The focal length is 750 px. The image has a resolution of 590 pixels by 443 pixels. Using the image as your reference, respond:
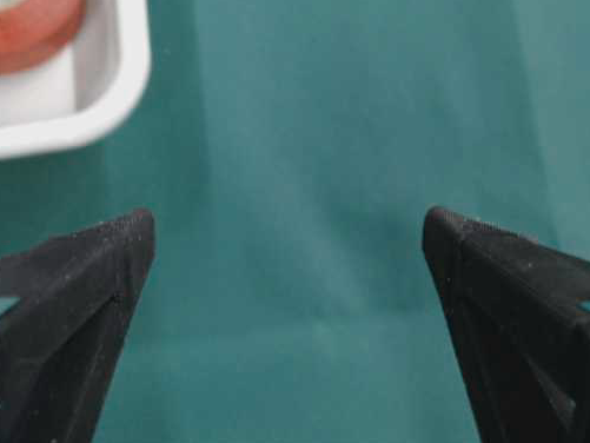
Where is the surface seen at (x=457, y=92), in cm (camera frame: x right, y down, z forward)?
(6.3, -5.0, 29.4)

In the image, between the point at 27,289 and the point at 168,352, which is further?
the point at 168,352

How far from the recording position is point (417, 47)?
29.9 cm

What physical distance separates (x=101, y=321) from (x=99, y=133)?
5.27 inches

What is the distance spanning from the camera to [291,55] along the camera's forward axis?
0.30m

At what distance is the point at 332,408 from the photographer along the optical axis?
10.70 inches

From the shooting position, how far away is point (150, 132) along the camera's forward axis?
298 millimetres

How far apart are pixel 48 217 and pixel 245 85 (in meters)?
0.09

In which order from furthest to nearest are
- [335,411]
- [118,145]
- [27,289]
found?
[118,145] → [335,411] → [27,289]

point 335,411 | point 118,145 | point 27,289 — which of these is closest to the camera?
point 27,289

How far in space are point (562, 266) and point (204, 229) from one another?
0.604 feet

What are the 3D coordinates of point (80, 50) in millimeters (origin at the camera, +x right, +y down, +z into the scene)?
(-89, -71, 307)

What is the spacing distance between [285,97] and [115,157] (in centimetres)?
7.2

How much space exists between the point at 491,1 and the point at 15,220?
8.24 inches

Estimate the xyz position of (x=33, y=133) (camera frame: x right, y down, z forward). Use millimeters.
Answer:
(-92, -31, 261)

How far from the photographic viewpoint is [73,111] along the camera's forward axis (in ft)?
0.99

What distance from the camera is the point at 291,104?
0.974 ft

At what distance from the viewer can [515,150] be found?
0.945 ft

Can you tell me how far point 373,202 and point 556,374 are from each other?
187mm

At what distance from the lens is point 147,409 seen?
27.5 centimetres

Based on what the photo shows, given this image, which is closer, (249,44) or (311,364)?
(311,364)

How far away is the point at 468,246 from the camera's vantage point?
0.14 meters

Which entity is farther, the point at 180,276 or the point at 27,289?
the point at 180,276
